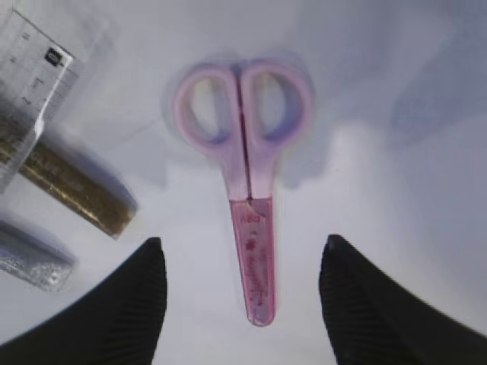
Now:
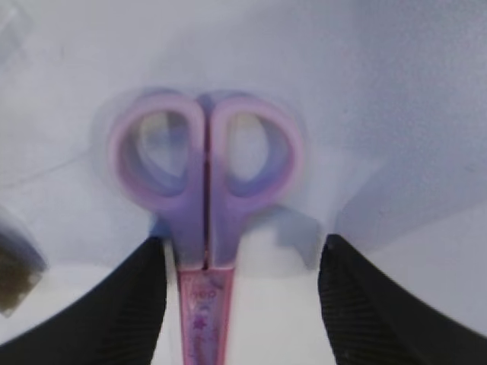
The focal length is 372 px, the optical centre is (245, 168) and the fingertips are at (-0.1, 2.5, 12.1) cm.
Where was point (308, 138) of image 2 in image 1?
[314, 90]
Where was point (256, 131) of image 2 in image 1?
[275, 89]
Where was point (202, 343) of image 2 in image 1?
[253, 263]
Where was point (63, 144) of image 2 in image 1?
[144, 110]
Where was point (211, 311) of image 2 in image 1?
[257, 235]
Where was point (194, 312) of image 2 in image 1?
[245, 236]
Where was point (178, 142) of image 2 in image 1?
[220, 103]
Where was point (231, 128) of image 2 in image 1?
[256, 87]
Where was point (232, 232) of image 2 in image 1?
[266, 167]
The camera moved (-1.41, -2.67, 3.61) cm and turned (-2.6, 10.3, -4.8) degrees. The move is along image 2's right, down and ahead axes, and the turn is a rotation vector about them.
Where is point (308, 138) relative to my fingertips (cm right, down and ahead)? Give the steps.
Same point in image 1: (314, 90)
Lens distortion: small
With the camera's turn undone = (314, 90) rotated by (2.6, -10.3, 4.8) degrees = (254, 77)
Disparity in y = 77 - 138 = -61 px
Pixels from centre = 77 - 168 = -91 px
Depth = (focal length · move down - pixels from centre · move ahead) / disparity = (372 · (-2.67) - (-91) · 3.61) / (-61) = (-993.24 - (-328.51)) / (-61) = -664.73 / (-61) = 10.9 cm
Right of the camera = (x - centre x) · depth / focal length = (308 - 245) · 10.9 / 372 = 1.8 cm
Down from the camera = (y - centre y) · depth / focal length = (138 - 168) · 10.9 / 372 = -0.9 cm
Offset = (right, down, depth) - fingertips = (1.8, -0.9, 10.9) - (-0.1, 2.5, 12.1) = (1.9, -3.4, -1.2) cm
If I closed now, would that point be between the fingertips? no
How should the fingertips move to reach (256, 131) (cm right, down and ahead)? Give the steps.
Same point in image 1: (275, 89)
Lens distortion: small
With the camera's turn undone = (275, 89) rotated by (2.6, -10.3, 4.8) degrees = (215, 71)
Disparity in y = 71 - 131 = -60 px
Pixels from centre = 71 - 168 = -97 px
Depth = (focal length · move down - pixels from centre · move ahead) / disparity = (372 · (-2.67) - (-97) · 3.61) / (-60) = (-993.24 - (-350.17)) / (-60) = -643.07 / (-60) = 10.7 cm
Right of the camera = (x - centre x) · depth / focal length = (256 - 245) · 10.7 / 372 = 0.3 cm
Down from the camera = (y - centre y) · depth / focal length = (131 - 168) · 10.7 / 372 = -1.1 cm
Offset = (right, down, depth) - fingertips = (0.3, -1.1, 10.7) - (-0.1, 2.5, 12.1) = (0.4, -3.6, -1.4) cm
If I closed now, would that point be between the fingertips? no
